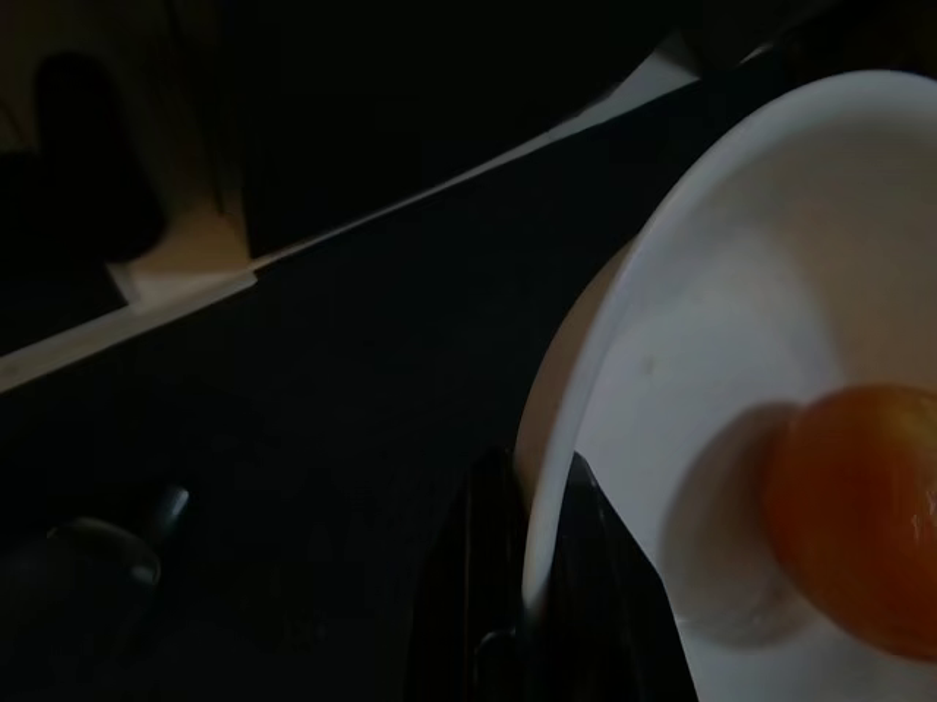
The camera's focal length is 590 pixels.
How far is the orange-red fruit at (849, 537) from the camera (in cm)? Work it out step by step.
Real size ≈ 5.1 cm
Edges: (849, 389), (849, 631)
Size in the image = 631 - 389 = 242 px
Depth = focal length * real size / size in the image = 590 * 5.1 / 242 = 12.4 cm
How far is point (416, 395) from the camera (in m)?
0.681
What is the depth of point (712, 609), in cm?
13.8
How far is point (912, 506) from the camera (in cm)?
11.1
